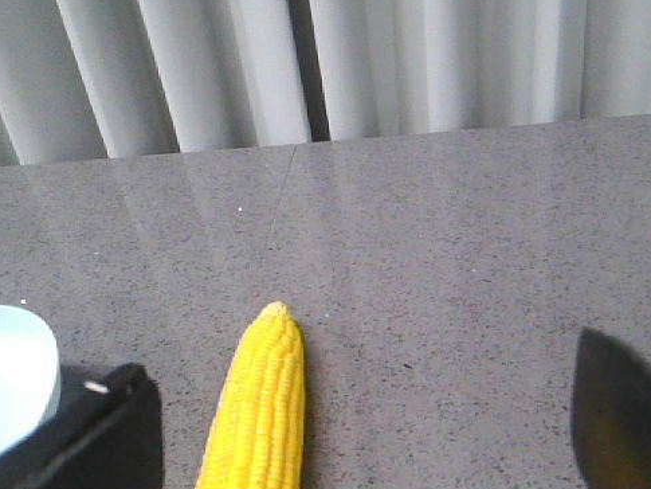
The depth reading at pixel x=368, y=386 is 0.427 m.
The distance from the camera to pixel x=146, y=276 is 0.569 m.
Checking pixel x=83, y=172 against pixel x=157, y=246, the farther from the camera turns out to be pixel x=83, y=172.
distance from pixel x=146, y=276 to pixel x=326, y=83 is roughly 0.300 m
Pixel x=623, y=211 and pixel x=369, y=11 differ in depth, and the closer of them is pixel x=623, y=211.
